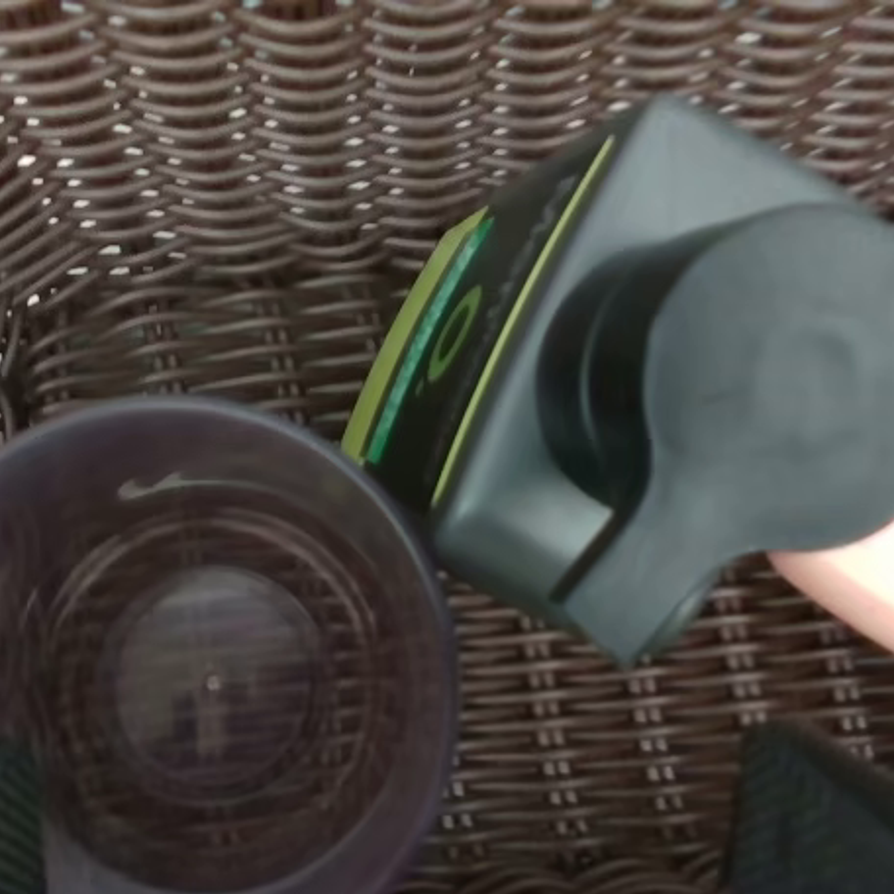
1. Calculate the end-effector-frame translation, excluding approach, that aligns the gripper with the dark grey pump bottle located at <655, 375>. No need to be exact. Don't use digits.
two centimetres right; four centimetres up
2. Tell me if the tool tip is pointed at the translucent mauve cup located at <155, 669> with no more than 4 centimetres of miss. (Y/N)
N
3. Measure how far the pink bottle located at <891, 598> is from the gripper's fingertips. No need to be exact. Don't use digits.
twelve centimetres
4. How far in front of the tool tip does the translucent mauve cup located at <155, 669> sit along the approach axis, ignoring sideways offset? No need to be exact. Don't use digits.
ten centimetres
